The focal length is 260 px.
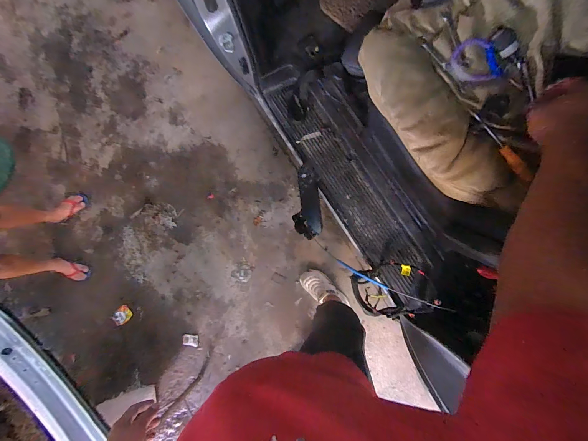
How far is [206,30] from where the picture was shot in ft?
2.604

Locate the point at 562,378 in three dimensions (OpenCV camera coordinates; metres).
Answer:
(0.237, 0.139, 0.231)

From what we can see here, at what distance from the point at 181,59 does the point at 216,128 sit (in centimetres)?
47.3

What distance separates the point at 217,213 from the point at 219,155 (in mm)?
331

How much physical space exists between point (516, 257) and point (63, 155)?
7.210 feet

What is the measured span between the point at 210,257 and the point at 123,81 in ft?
3.978

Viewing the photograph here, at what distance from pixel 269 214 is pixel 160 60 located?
1167mm

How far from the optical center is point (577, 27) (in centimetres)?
48.5

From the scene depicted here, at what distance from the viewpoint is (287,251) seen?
144.5cm

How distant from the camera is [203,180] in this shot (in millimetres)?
1516

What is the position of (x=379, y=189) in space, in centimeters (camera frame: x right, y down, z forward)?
(29.6, -10.9, 91.0)

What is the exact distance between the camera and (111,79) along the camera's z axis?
1615mm

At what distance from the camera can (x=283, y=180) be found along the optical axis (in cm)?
147.0

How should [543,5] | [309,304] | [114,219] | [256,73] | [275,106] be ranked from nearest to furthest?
1. [543,5]
2. [256,73]
3. [275,106]
4. [309,304]
5. [114,219]

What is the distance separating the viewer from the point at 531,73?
50.5 cm

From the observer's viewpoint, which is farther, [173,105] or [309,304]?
[173,105]

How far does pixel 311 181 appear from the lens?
3.518 ft

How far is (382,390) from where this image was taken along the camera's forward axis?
133.4 centimetres

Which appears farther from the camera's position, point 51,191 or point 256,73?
point 51,191

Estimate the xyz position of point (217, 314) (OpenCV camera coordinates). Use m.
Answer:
(-0.431, 0.528, 1.468)

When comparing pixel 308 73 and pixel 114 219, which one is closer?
pixel 308 73

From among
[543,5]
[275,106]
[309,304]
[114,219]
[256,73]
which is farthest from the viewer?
[114,219]

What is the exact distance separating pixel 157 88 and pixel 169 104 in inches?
4.77
